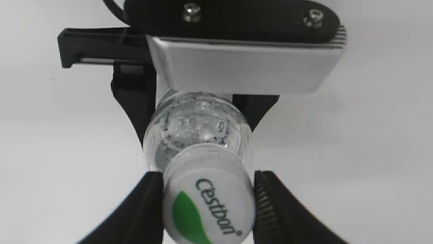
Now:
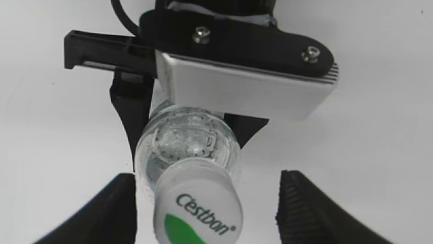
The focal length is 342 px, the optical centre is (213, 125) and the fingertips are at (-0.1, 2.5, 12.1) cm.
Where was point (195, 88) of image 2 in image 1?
[190, 69]
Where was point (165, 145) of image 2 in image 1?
[176, 135]
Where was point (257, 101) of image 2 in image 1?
[261, 76]
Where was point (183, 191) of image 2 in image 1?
[188, 180]
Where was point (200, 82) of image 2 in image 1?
[195, 62]
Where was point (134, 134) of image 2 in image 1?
[141, 126]
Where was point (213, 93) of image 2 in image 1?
[210, 72]
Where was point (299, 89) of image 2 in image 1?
[305, 58]
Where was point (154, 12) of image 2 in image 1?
out of view
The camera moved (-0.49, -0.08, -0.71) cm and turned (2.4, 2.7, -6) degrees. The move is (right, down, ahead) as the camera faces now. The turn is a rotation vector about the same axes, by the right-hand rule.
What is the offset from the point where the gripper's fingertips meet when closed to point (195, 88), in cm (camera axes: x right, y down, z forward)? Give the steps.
Match in image 1: (190, 69)
Lens distortion: small
With the camera's turn undone = (190, 69) rotated by (-2.4, -2.7, 6) degrees = (179, 80)
Parallax in x = 179 - 195 = -16 px
Pixels from centre = 179 - 213 = -34 px
Depth = (focal length * move right - pixels from centre * move ahead) / parallax = (342 * (-0.49) - (-34) * (-0.71)) / (-16) = (-167.58 - 24.14) / (-16) = -191.72 / (-16) = 12.0 cm
Right of the camera = (x - centre x) * depth / focal length = (195 - 213) * 12.0 / 342 = -0.6 cm
Down from the camera = (y - centre y) * depth / focal length = (88 - 125) * 12.0 / 342 = -1.3 cm
From the fingertips = (right, down, depth) - fingertips = (-0.6, -1.3, 12.0) - (-0.1, 2.5, 12.1) = (-0.5, -3.8, -0.1) cm
Would closing now pinch that exact spot? no
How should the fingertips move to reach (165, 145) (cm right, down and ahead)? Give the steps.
Match in image 1: (176, 135)
Lens distortion: small
With the camera's turn undone = (176, 135) rotated by (-2.4, -2.7, 6) degrees = (158, 145)
Parallax in x = 158 - 165 = -7 px, too small to triangulate
Estimated depth ≈ 17.3 cm
Right of the camera = (x - centre x) * depth / focal length = (165 - 213) * 17.3 / 342 = -2.4 cm
Down from the camera = (y - centre y) * depth / focal length = (145 - 125) * 17.3 / 342 = 1.0 cm
From the fingertips = (right, down, depth) - fingertips = (-2.4, 1.0, 17.3) - (-0.1, 2.5, 12.1) = (-2.3, -1.5, 5.2) cm
Would closing now pinch that exact spot? no
